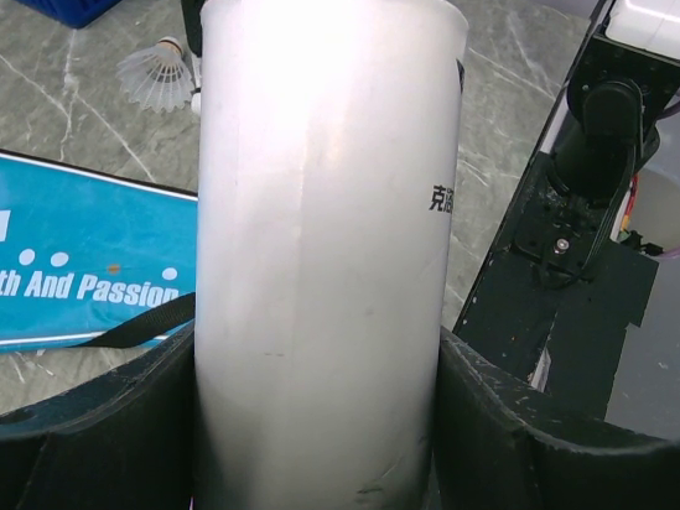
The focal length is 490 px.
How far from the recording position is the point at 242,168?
95 millimetres

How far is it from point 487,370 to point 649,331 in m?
0.332

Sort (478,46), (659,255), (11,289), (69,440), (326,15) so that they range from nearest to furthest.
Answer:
(69,440) < (326,15) < (11,289) < (659,255) < (478,46)

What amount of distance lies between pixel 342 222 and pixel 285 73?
0.096 feet

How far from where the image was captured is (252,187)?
94 mm

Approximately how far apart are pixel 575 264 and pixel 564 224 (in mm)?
36

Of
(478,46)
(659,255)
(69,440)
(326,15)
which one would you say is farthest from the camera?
(478,46)

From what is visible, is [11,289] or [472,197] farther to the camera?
[472,197]

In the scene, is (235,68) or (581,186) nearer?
(235,68)

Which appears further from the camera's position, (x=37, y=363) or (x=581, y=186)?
(x=581, y=186)

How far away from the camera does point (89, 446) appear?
70 mm

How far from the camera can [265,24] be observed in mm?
92

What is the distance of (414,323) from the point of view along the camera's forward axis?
0.332 ft

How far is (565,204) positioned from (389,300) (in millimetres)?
359

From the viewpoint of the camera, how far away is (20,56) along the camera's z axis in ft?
1.629

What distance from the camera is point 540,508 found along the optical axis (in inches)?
2.40

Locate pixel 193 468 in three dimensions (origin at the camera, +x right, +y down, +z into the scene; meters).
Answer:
(-0.035, 0.051, 0.114)

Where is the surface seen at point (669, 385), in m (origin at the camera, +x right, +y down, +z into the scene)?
(0.237, 0.094, 0.341)

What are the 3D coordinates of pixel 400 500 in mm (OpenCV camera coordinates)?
(14, 55, 106)

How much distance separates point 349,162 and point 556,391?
1.007 feet

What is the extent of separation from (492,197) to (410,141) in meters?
0.351

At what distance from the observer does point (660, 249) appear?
40.0 cm

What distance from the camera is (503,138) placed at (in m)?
0.462
